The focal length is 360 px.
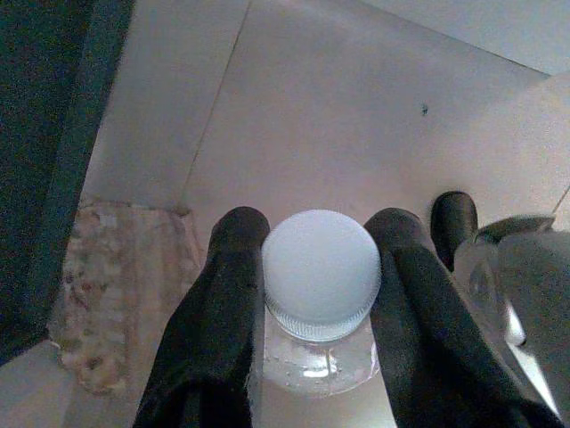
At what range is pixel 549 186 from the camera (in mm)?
603

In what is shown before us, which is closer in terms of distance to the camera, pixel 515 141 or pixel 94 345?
pixel 515 141

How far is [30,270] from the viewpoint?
729 mm

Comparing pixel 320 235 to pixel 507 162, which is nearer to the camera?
pixel 320 235

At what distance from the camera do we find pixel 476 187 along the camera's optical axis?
24.36 inches

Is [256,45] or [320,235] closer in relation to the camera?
[320,235]

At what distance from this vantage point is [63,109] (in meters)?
0.643

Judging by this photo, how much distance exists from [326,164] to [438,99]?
0.702 ft

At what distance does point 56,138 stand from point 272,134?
1.290 feet

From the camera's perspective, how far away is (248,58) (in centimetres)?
63.5

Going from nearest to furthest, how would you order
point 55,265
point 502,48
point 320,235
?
point 320,235 < point 502,48 < point 55,265

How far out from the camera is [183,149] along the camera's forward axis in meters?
0.686

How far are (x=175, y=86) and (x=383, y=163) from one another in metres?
0.402

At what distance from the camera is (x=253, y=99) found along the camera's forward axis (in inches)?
25.50

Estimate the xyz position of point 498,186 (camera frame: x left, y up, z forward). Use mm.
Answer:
(-357, 46, 614)

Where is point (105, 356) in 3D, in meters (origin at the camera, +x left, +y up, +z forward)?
(0.389, -0.303, 0.768)

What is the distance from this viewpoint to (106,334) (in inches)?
29.92

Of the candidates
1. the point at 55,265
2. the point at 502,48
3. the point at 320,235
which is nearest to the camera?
the point at 320,235

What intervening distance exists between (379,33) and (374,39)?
0.012 metres

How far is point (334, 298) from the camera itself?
7.8 cm

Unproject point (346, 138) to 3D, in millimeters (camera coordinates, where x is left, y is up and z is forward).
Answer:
(-102, 131, 635)

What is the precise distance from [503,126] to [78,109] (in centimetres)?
74.4

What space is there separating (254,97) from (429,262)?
24.41 inches
